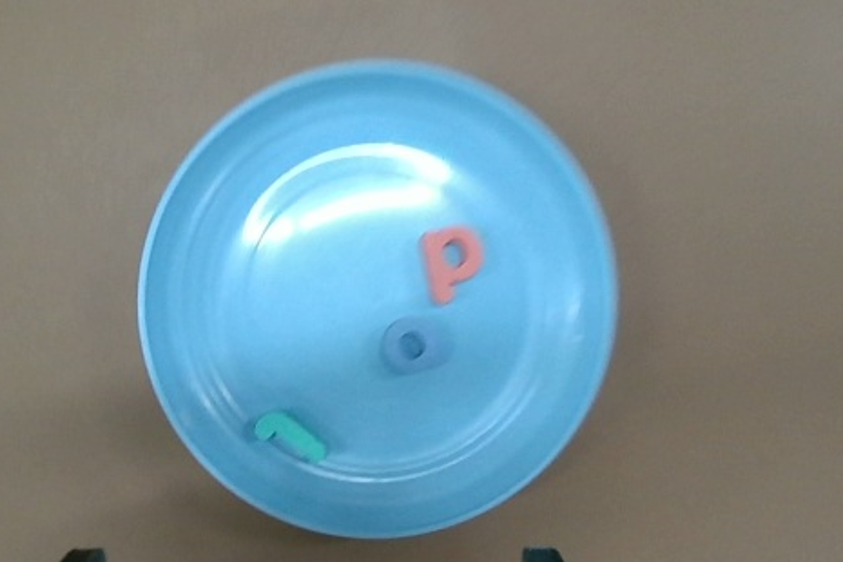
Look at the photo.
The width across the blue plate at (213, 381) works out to 20 centimetres.
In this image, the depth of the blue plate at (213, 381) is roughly 30 centimetres.
